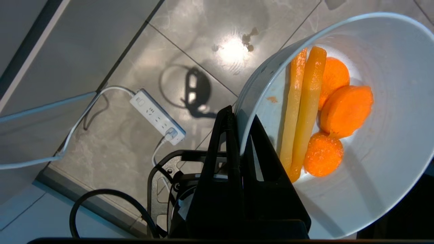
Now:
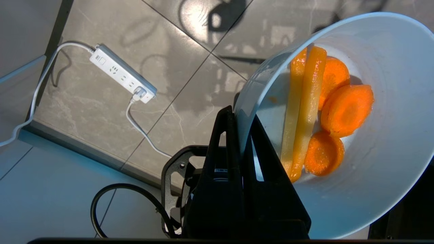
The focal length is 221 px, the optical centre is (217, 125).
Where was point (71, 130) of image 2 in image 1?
[87, 179]
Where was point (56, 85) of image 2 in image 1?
[86, 128]
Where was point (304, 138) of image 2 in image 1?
moved
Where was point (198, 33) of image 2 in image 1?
[229, 81]
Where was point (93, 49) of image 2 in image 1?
[134, 93]
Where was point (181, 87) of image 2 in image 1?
[209, 130]
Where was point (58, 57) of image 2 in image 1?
[98, 100]
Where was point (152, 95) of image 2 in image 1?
[181, 137]
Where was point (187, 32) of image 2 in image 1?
[219, 80]
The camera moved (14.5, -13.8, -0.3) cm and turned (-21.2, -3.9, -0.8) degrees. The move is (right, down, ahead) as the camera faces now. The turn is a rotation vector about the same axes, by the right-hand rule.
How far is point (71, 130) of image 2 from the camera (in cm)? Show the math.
Same point in image 1: (87, 179)
Lens distortion: small
Corrected for the turn = (87, 179) rotated by (21.2, 3.9, 0.8) degrees = (109, 94)
Shift in x = 109 - 71 = 38 px
Pixels from centre = 109 - 217 = -108 px
Depth = (focal length * move right - pixels from centre * move ahead) / shift = (221 * 14.5 - (-108) * (-0.3)) / 38 = (3204.5 - 32.4) / 38 = 3172.1 / 38 = 83.5 cm
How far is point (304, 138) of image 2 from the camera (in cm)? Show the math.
Same point in image 1: it moved, so can't triangulate
Estimated depth ≈ 13.4 cm
